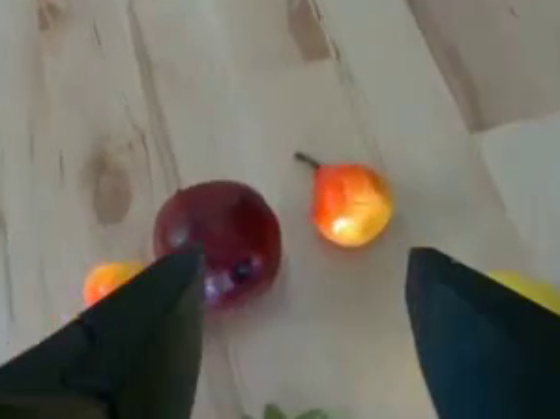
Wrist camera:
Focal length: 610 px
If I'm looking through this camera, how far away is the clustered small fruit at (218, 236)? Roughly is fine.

21 centimetres

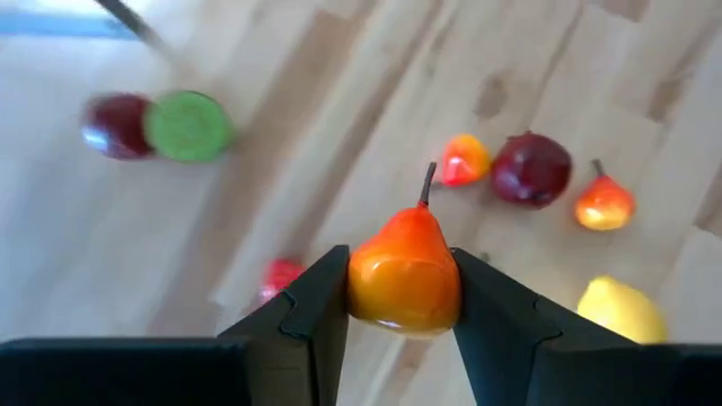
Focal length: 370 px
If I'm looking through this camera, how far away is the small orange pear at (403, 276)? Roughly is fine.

8 centimetres

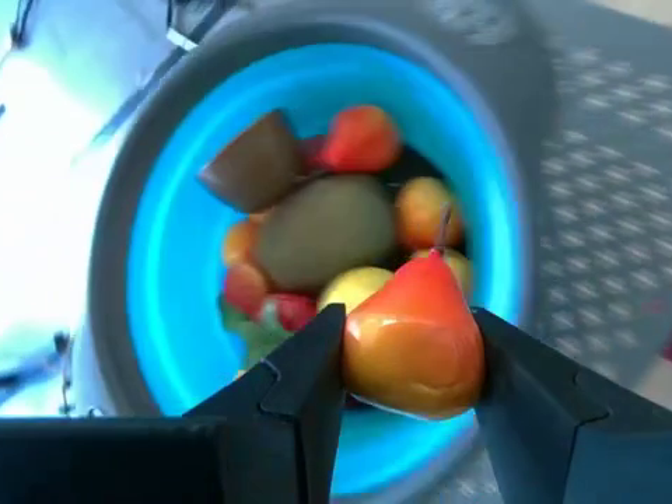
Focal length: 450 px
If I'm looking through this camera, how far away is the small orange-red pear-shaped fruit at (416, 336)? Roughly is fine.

8 centimetres

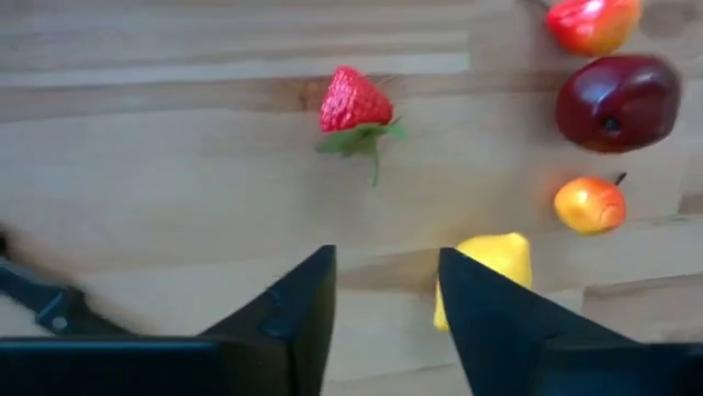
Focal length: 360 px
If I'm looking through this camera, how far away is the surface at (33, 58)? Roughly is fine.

14 centimetres

